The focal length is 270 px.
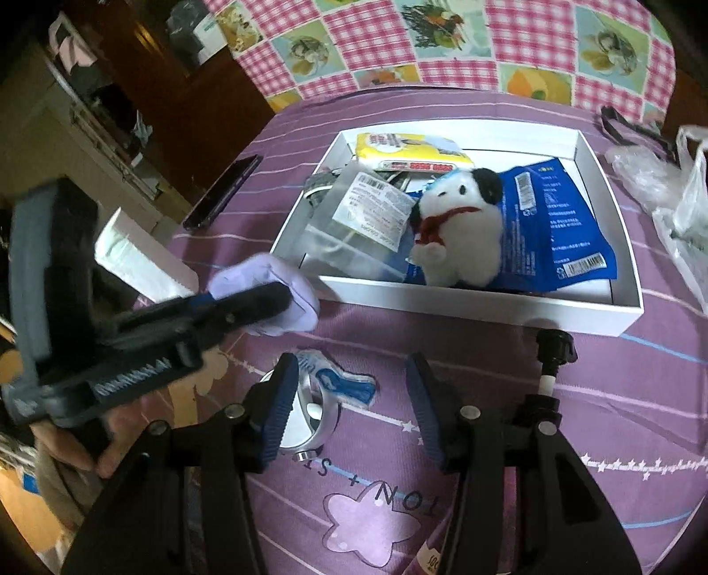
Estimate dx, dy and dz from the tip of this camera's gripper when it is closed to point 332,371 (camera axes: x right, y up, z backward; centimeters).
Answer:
(-1.3, -1.5, -4.1)

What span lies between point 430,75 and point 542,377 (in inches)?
17.21

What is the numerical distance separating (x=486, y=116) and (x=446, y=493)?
38.6 centimetres

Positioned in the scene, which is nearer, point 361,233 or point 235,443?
point 235,443

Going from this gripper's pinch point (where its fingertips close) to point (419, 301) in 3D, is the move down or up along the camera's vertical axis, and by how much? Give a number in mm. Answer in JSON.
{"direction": "up", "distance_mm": 31}

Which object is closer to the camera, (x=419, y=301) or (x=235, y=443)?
(x=235, y=443)

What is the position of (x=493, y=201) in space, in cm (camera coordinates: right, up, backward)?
(8.2, 5.2, -13.5)

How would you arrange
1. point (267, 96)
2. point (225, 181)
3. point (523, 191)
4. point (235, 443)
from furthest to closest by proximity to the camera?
1. point (267, 96)
2. point (225, 181)
3. point (523, 191)
4. point (235, 443)

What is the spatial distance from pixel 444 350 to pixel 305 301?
9.2cm

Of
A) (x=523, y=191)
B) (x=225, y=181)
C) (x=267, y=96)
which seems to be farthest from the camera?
(x=267, y=96)

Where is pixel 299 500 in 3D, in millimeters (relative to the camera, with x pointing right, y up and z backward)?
(-35, -143, -143)

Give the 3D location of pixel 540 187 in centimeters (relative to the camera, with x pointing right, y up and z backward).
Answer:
(12.4, 6.8, -13.6)

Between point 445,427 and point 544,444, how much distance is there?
32 millimetres

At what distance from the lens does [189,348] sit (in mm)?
87

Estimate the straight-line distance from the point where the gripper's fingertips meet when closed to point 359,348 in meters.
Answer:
0.06

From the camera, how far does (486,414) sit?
0.07m

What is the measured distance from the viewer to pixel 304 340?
0.20m

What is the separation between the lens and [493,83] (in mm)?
276

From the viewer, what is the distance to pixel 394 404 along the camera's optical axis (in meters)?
0.16

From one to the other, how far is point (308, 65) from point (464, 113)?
303 mm

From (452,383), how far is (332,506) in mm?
112

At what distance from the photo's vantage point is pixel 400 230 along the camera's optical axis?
18.4 cm

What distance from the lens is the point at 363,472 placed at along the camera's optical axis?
0.465ft

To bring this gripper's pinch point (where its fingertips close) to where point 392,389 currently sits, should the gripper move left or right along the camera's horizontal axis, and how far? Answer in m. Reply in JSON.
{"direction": "right", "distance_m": 0.025}

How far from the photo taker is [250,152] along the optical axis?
18.00 inches

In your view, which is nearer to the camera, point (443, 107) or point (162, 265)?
point (162, 265)

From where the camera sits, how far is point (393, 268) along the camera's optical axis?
0.18 metres
